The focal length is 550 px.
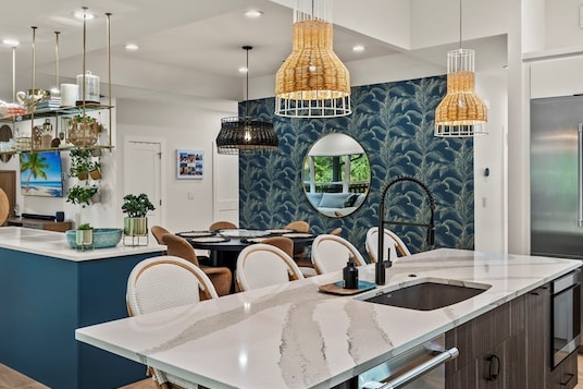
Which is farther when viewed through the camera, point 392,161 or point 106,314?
point 392,161

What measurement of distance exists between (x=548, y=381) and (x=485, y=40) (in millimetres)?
3011

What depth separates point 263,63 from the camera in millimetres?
6817

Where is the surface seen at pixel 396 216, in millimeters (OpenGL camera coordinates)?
(1213, -250, -6316)

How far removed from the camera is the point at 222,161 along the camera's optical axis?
9.49 meters

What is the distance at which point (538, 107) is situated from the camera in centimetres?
450

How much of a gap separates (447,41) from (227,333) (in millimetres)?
3964

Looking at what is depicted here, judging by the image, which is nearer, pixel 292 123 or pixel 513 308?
pixel 513 308

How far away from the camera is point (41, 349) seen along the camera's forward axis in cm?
366

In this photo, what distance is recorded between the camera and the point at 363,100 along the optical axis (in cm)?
665

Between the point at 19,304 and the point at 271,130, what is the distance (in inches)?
117

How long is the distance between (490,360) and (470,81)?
1763 millimetres

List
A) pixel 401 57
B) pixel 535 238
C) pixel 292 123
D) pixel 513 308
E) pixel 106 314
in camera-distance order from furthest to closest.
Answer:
pixel 292 123 → pixel 401 57 → pixel 535 238 → pixel 106 314 → pixel 513 308

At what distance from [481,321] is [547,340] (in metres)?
1.02

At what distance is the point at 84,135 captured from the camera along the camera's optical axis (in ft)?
12.7

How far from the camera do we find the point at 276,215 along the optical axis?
298 inches

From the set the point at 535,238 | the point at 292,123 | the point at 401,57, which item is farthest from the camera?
the point at 292,123

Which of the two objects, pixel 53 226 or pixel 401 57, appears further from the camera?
pixel 53 226

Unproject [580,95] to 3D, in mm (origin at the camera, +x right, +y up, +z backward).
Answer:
(2275, 780, -4282)

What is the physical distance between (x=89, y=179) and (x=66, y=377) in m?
4.89

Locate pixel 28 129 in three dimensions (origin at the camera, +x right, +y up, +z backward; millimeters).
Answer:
(-4158, 1034, -8600)

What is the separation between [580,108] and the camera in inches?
169

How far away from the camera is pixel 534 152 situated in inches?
178
